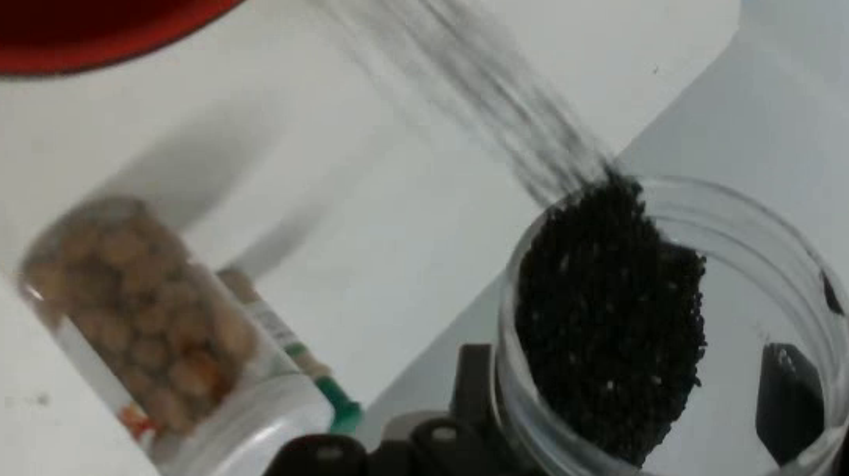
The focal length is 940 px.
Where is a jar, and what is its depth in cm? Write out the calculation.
Location: (201, 385)
Edge pixels: (105, 403), (228, 292)
Span in pixels = √((228 − 105)² + (403 − 292)²) = 166 px
Real span ≈ 6.2 cm
Distance = focal length × real span ÷ span in pixels = 940 × 6.2 ÷ 166 = 35.1 cm
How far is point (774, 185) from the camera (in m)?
1.160
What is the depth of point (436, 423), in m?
0.147
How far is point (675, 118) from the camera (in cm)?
120.5
